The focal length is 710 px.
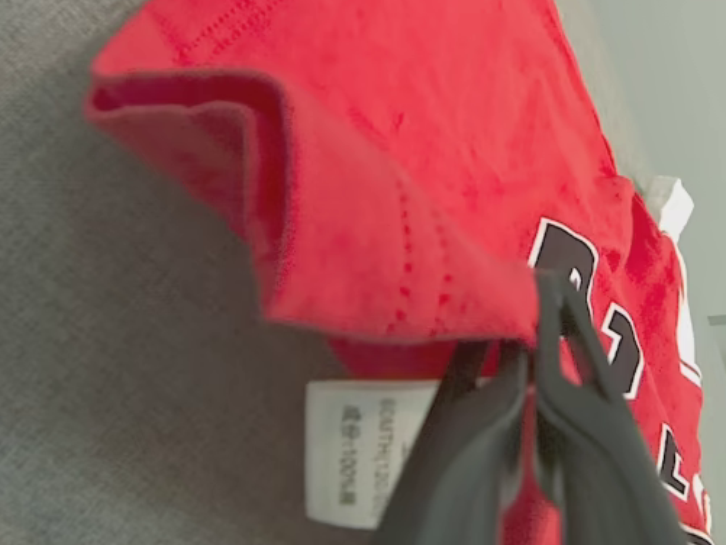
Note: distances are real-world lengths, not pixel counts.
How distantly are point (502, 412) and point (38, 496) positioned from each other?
10.3 centimetres

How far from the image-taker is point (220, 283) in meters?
0.169

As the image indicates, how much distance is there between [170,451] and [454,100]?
0.442 ft

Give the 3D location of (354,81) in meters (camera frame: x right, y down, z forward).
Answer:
(-0.002, -0.052, 0.196)

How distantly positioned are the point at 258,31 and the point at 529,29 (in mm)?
146

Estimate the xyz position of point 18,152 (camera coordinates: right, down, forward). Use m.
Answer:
(-0.061, -0.022, 0.140)

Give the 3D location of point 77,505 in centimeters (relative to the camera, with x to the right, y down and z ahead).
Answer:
(-5.5, 4.6, 15.1)

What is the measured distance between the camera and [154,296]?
0.520ft

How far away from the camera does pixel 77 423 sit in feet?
0.491

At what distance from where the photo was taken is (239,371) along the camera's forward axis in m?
0.173

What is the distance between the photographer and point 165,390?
0.161 m

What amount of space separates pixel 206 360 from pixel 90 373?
25 millimetres

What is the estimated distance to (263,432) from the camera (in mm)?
178

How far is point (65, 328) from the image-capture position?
147mm

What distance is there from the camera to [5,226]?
139 mm

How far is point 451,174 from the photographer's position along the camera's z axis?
223mm

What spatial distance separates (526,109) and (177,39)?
15.1 centimetres
